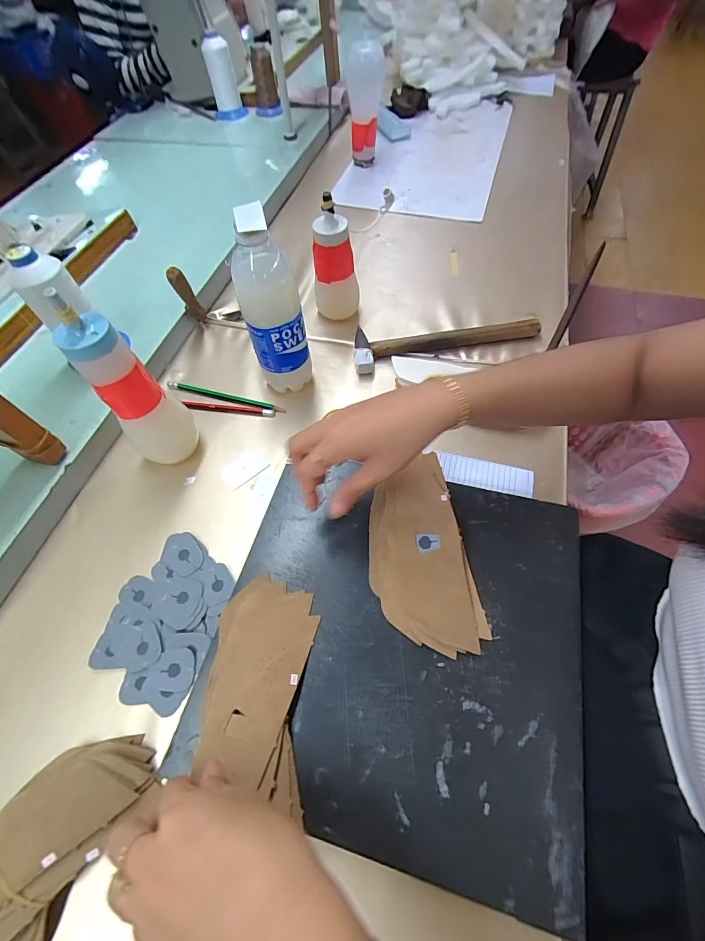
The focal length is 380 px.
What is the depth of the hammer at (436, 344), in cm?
53.1
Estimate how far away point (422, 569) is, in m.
0.329
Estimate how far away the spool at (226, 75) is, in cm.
86.0
